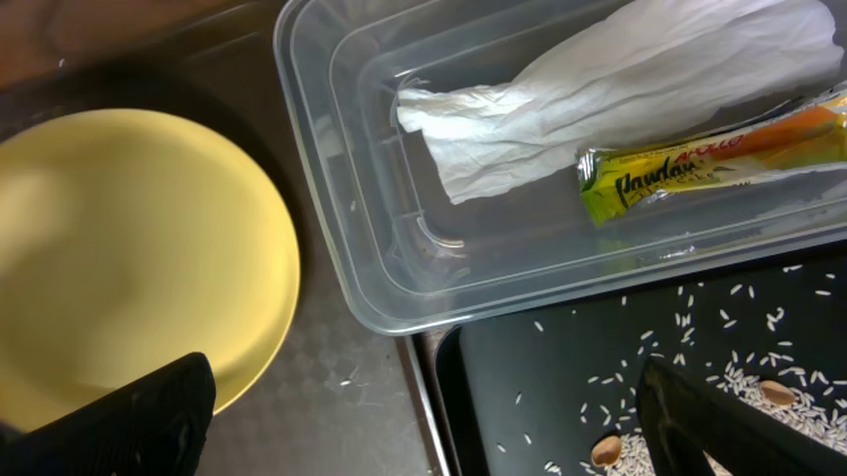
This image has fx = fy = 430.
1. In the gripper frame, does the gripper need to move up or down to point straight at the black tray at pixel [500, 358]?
Down
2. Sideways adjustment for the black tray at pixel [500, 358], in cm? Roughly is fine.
Right: 5 cm
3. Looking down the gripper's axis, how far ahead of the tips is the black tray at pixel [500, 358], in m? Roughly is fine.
About 0.14 m
